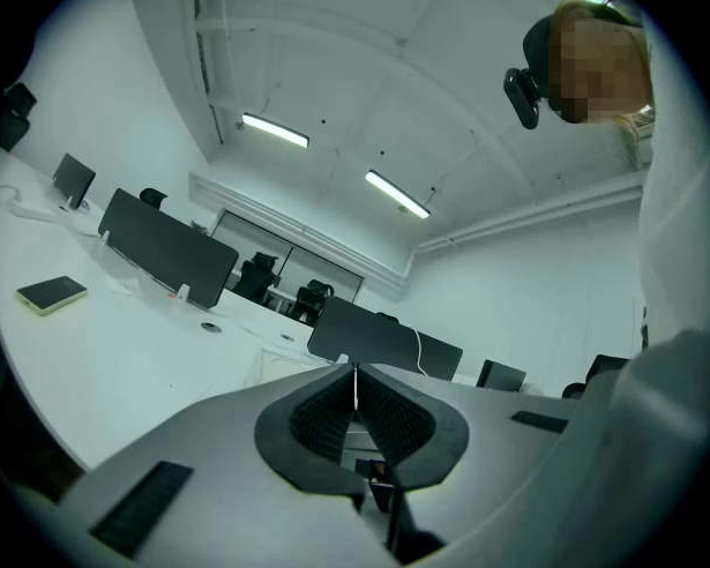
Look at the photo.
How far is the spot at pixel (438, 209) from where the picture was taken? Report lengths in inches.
114.7 inches.
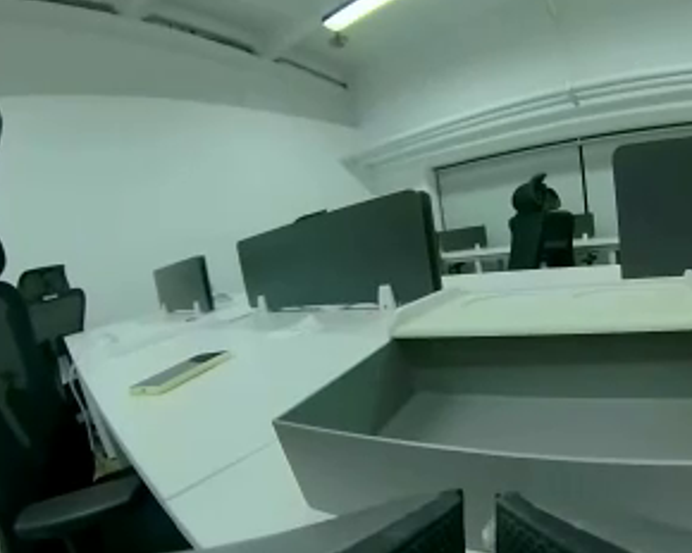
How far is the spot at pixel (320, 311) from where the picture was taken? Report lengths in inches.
39.8 inches.
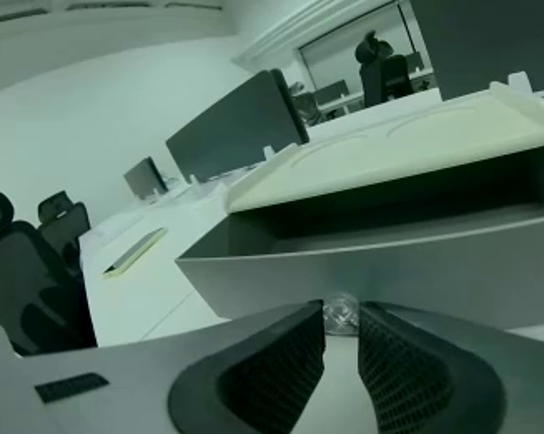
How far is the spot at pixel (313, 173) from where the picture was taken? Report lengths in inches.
7.3 inches.
